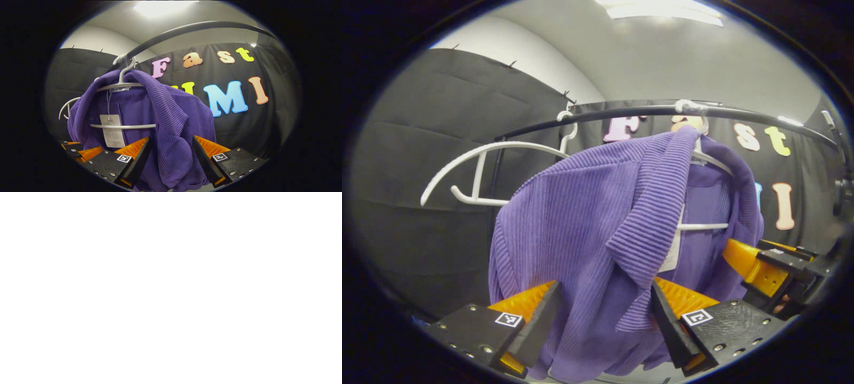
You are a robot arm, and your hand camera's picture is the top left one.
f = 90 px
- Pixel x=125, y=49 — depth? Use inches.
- 64.2 in
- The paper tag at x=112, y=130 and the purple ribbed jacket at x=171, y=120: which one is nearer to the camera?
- The purple ribbed jacket
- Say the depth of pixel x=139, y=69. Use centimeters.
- 111.9 cm
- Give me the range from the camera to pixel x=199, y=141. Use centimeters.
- 11.6 cm
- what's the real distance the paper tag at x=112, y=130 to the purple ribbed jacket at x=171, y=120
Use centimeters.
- 13.3 cm
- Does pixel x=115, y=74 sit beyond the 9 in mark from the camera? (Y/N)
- N
